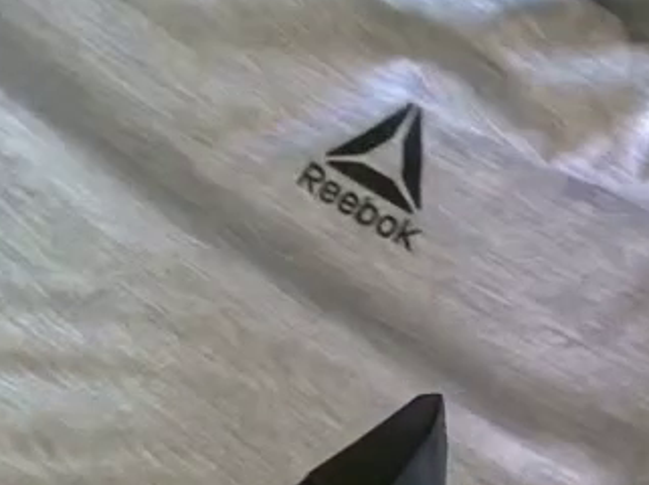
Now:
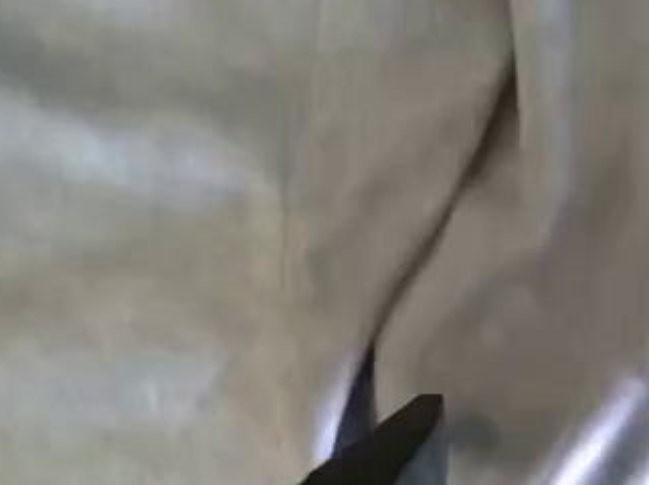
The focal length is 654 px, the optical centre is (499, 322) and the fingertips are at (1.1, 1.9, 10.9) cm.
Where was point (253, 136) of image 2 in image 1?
[620, 468]
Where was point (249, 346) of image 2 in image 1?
out of view
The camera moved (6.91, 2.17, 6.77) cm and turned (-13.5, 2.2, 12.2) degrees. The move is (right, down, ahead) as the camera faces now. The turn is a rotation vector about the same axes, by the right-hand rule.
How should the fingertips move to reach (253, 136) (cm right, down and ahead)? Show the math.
Match in image 1: (620, 468)
Lens distortion: small
Corrected for the turn = (620, 468) rotated by (13.5, -2.2, -12.2) degrees = (603, 287)
Shift in x = 603 - 253 = 350 px
Pixels from centre = 603 - 499 = 104 px
Depth = (focal length * move right - pixels from centre * move ahead) / shift = (654 * 6.91 - 104 * 6.77) / 350 = (4519.14 - 704.08) / 350 = 3815.06 / 350 = 10.9 cm
Right of the camera = (x - centre x) * depth / focal length = (253 - 499) * 10.9 / 654 = -4.1 cm
Down from the camera = (y - centre y) * depth / focal length = (136 - 322) * 10.9 / 654 = -3.1 cm
From the fingertips = (right, down, depth) - fingertips = (-4.1, -3.1, 10.9) - (1.1, 1.9, 10.9) = (-5.2, -5.0, 0.0) cm
Is that point where the fingertips would close? no
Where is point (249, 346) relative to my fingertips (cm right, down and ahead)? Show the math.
Match in image 1: out of view, so can't triangulate
Estimated depth ≈ 12.1 cm
Right of the camera = (x - centre x) * depth / focal length = (249 - 499) * 12.1 / 654 = -4.6 cm
Down from the camera = (y - centre y) * depth / focal length = (346 - 322) * 12.1 / 654 = 0.4 cm
From the fingertips = (right, down, depth) - fingertips = (-4.6, 0.4, 12.1) - (1.1, 1.9, 10.9) = (-5.7, -1.5, 1.2) cm
Is that point where the fingertips would close? no
